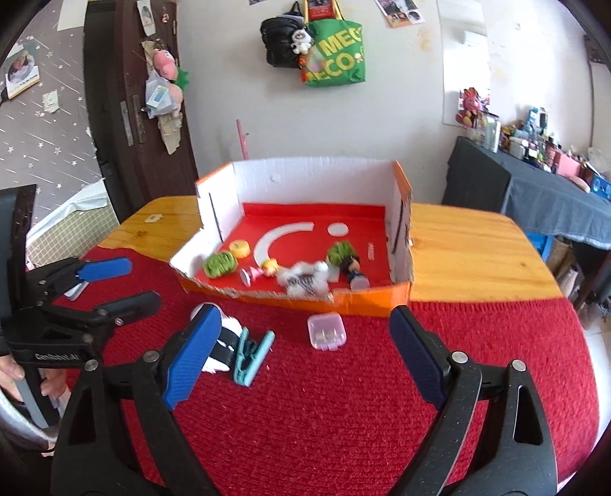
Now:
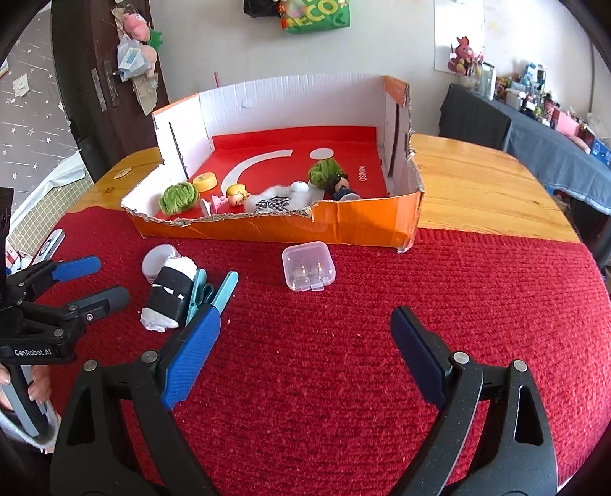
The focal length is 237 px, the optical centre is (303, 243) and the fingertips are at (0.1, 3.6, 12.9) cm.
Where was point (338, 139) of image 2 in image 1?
[353, 216]
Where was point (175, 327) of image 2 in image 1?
[226, 370]
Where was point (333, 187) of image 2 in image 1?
[347, 268]
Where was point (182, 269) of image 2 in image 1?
[231, 328]
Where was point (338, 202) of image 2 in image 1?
[351, 292]
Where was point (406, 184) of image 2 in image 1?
[403, 270]
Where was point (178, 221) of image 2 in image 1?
[228, 290]
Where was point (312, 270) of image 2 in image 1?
[329, 334]
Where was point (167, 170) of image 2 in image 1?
[206, 235]
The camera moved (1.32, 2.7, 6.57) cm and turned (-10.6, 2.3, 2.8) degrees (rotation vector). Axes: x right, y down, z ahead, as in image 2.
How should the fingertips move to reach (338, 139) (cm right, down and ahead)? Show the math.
Match in image 1: (353, 216)
Lens distortion: too large to triangulate
Estimated depth: about 31.3 cm
Right of the camera: about 5.1 cm
Down from the camera: about -14.8 cm
Offset = (right, down, depth) - fingertips = (5.1, -14.8, 31.3) - (0.1, 3.6, 12.9) = (5.0, -18.4, 18.4) cm
Would the fingertips close on that exact spot? no
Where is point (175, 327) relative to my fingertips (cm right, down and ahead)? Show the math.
Match in image 1: (226, 370)
Lens distortion: too large to triangulate
Estimated depth: about 13.7 cm
Right of the camera: about -8.7 cm
Down from the camera: about 5.7 cm
Offset = (right, down, depth) - fingertips = (-8.7, 5.7, 13.7) - (0.1, 3.6, 12.9) = (-8.8, 2.1, 0.8) cm
Would the fingertips close on that exact spot? no
